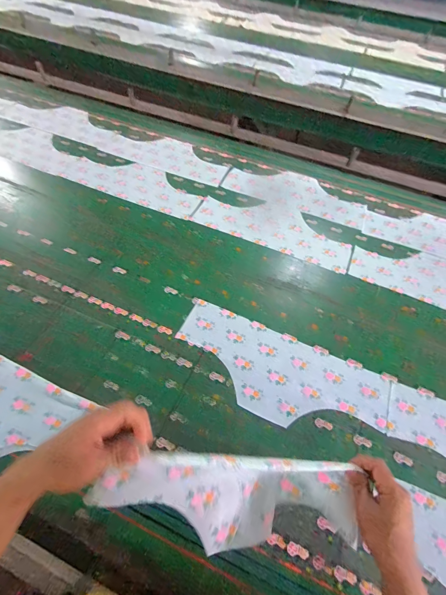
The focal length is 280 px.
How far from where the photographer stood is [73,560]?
429mm

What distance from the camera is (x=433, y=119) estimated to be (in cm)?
125.0

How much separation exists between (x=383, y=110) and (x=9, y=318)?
5.394ft

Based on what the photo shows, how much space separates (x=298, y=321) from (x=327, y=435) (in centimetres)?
24.6

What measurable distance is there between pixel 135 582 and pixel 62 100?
65.27 inches

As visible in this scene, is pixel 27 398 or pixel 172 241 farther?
pixel 172 241

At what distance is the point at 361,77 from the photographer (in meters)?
1.52

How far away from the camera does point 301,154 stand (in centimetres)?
113.5

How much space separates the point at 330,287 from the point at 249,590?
607 mm

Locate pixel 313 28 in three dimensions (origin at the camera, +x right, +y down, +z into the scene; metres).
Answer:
(0.594, -1.755, 1.840)

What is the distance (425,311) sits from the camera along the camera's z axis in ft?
2.32

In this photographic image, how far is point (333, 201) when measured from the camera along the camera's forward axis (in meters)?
0.92

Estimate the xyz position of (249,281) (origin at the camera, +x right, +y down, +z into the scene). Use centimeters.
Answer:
(6.8, -4.1, 72.5)

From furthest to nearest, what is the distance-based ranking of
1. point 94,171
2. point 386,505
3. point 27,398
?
point 94,171
point 27,398
point 386,505

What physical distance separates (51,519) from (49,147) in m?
1.10

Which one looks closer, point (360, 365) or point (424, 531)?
point (424, 531)

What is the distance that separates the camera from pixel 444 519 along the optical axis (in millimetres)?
476

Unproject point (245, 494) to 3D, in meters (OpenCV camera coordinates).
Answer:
(0.031, 0.280, 0.400)

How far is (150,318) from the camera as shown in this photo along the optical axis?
0.66 meters

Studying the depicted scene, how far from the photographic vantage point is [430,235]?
0.85 m

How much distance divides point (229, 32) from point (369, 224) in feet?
5.91

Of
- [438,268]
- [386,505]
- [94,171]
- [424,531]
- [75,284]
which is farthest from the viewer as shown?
[94,171]

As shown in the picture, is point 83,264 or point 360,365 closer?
point 360,365
